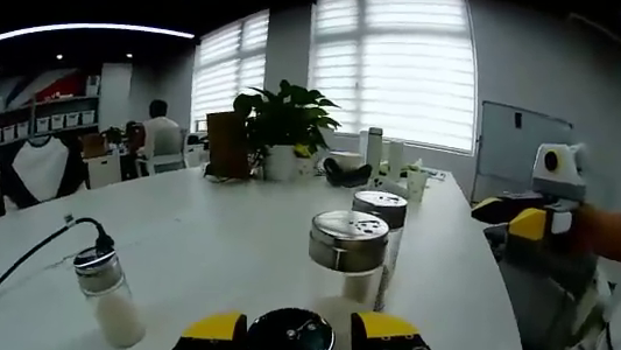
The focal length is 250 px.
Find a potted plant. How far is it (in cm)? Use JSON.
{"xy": [286, 128], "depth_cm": 81.7}
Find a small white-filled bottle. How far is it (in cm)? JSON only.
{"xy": [110, 300], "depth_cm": 14.2}
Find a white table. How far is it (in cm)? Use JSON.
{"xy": [213, 236], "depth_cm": 40.4}
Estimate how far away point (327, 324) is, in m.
0.111
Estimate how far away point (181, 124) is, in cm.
387.8
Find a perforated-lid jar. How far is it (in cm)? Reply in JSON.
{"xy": [347, 266], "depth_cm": 14.2}
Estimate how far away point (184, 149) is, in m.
2.412
